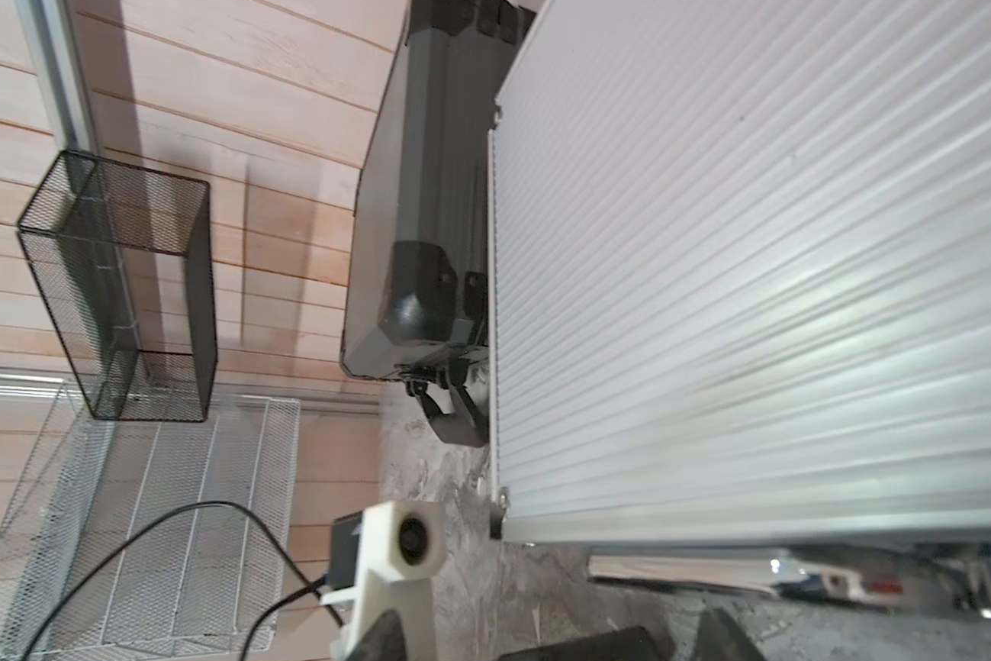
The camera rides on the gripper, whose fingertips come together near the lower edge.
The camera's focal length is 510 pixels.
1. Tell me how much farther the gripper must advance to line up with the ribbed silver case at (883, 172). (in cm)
2.4 cm
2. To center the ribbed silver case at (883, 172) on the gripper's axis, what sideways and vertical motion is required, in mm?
52 mm right, then 75 mm up
